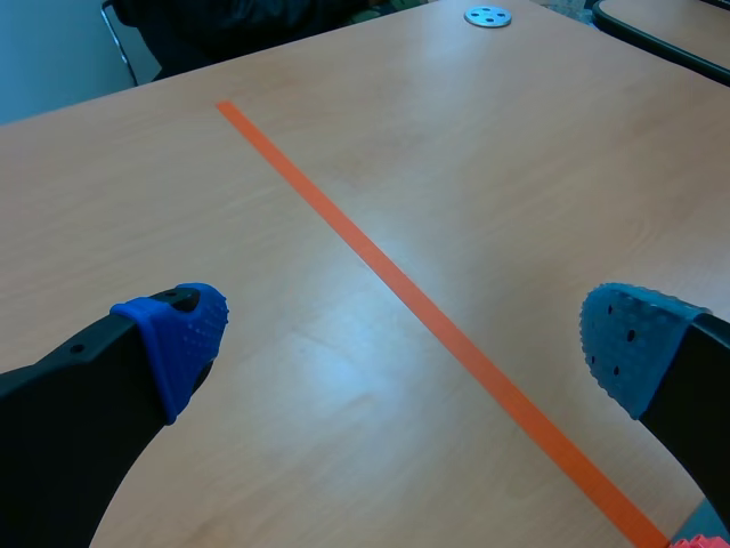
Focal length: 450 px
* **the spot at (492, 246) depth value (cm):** 40.3
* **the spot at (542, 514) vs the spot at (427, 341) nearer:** spot at (542, 514)
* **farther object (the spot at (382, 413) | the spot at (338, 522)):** spot at (382, 413)
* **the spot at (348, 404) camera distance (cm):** 31.0
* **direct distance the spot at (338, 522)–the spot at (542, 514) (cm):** 12.4
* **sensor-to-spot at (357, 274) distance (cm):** 37.9
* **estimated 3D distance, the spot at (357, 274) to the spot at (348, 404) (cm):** 11.4
